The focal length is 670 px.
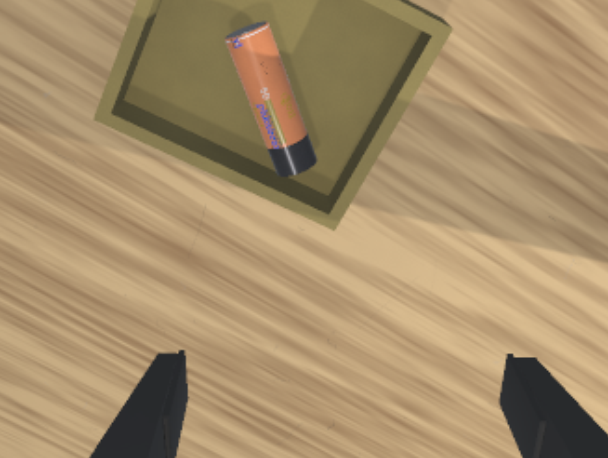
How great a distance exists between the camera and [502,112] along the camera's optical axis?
332 millimetres

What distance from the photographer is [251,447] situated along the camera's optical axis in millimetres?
432

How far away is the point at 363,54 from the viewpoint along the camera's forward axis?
1.041 feet

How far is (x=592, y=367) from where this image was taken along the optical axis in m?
0.398

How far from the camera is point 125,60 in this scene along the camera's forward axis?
0.297 metres

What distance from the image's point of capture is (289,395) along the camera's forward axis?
413 mm

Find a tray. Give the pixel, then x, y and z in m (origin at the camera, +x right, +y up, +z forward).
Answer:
[315, 41], at (0.005, 0.087, 0.315)

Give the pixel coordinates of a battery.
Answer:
(272, 99)

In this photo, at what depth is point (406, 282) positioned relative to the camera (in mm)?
375
